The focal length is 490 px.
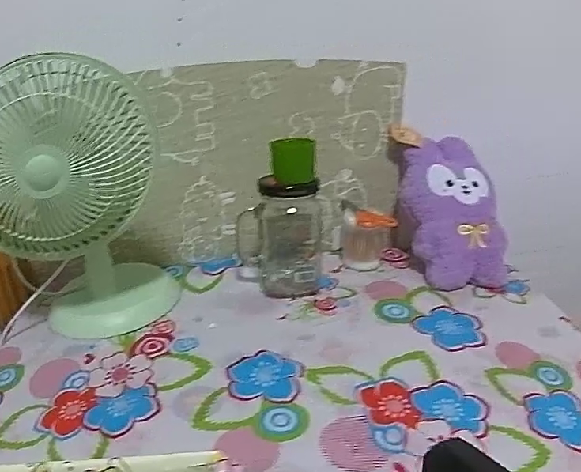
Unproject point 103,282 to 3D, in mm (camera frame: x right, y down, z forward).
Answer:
(-228, 49, 566)

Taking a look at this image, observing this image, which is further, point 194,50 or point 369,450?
point 194,50

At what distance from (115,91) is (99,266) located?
0.769 feet

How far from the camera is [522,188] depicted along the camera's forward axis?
0.740 m

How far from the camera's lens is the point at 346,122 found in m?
0.673

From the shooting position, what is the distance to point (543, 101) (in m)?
0.691

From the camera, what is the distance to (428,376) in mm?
439

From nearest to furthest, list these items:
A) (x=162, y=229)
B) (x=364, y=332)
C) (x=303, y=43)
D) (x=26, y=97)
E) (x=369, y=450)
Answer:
(x=369, y=450) → (x=26, y=97) → (x=364, y=332) → (x=303, y=43) → (x=162, y=229)

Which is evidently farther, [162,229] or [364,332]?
[162,229]

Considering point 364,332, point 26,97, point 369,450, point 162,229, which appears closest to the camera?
point 369,450

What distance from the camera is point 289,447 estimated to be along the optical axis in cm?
35.7

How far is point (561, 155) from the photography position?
0.728m

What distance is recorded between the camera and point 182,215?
0.684 m

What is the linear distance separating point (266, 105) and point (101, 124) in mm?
278

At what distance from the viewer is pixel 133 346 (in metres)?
0.502

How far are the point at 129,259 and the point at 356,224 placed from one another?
32.9 centimetres

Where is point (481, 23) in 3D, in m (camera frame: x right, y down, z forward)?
(0.275, -0.333, 0.639)

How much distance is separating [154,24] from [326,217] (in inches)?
14.49

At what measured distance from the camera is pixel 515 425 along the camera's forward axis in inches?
14.48

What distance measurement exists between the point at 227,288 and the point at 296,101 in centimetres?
27.2

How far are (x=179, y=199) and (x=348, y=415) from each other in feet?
1.335

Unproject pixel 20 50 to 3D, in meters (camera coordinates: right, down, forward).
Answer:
(-0.351, -0.278, 0.560)

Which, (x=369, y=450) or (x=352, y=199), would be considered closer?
(x=369, y=450)
